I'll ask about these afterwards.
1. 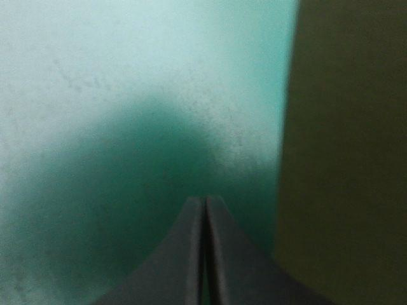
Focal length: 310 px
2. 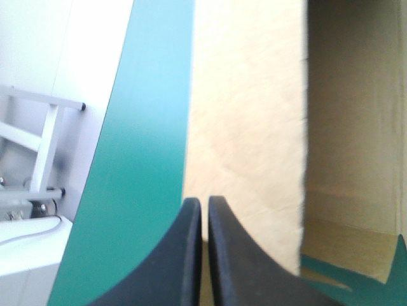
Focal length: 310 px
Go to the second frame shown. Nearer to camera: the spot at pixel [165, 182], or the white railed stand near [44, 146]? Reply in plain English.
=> Should be the spot at pixel [165, 182].
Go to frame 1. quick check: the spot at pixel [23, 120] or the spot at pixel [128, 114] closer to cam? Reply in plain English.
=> The spot at pixel [23, 120], by the look of it.
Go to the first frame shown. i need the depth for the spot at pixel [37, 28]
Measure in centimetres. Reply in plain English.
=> 26.9 centimeters.
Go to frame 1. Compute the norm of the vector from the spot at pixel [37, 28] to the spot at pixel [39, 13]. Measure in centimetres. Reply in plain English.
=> About 1.4 centimeters, straight-line.
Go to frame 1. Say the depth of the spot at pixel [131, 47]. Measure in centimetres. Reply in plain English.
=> Close to 32.8 centimeters.
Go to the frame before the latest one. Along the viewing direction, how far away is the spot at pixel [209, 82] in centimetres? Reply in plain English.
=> 39.4 centimeters.
